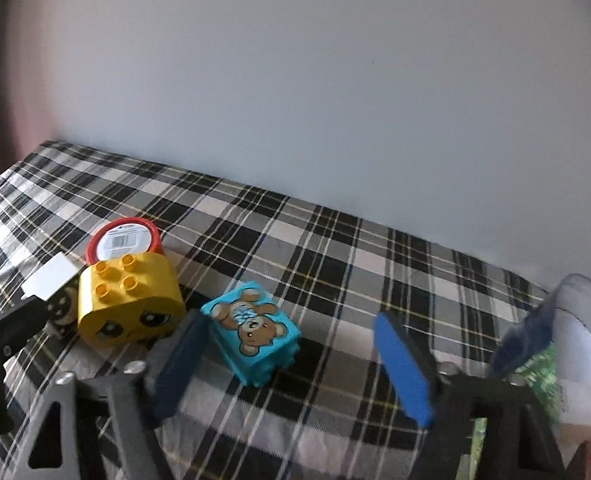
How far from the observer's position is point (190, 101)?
225 mm

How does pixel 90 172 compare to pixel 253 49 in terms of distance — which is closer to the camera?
pixel 253 49

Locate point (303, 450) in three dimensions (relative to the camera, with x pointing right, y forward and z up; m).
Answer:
(0.005, 0.101, -0.102)

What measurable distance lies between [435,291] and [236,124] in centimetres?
22.6

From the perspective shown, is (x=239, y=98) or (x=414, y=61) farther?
(x=239, y=98)

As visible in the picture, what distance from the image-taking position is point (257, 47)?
17.7 centimetres

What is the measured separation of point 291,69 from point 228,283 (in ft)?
0.56

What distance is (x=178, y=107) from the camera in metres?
0.23

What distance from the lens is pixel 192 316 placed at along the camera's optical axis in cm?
10.4

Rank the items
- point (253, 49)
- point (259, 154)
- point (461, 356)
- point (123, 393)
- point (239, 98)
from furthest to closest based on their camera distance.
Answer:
point (259, 154), point (239, 98), point (253, 49), point (461, 356), point (123, 393)

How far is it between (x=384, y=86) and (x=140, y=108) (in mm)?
257

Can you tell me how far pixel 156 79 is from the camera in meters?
0.22

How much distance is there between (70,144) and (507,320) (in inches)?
24.21

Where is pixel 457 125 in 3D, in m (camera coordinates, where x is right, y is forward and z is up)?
(0.128, 0.169, 0.090)

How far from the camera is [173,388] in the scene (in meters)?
0.07

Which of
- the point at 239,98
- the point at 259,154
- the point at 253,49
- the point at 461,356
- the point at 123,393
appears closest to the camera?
the point at 123,393

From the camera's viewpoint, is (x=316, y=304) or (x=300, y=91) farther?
(x=300, y=91)

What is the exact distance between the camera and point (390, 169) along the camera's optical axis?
0.702 feet

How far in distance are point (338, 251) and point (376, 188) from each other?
7.1cm

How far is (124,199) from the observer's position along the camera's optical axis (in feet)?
0.72

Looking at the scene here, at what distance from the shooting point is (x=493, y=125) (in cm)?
15.5

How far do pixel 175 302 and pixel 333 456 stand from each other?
0.11 m

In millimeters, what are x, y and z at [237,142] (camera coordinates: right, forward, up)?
(-55, 241, 93)
